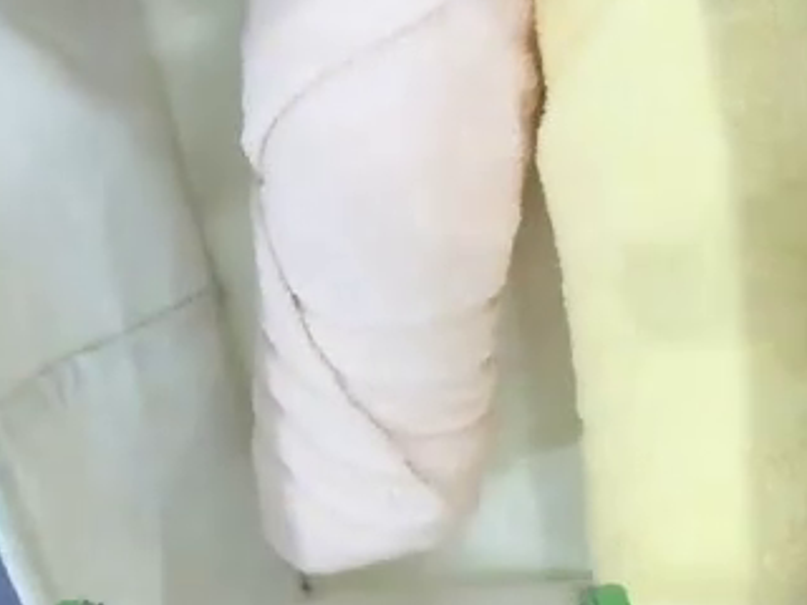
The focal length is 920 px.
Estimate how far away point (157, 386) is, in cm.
29.4
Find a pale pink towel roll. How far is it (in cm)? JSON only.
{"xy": [366, 182], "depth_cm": 22.8}
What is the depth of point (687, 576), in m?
0.24
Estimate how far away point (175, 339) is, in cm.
30.3
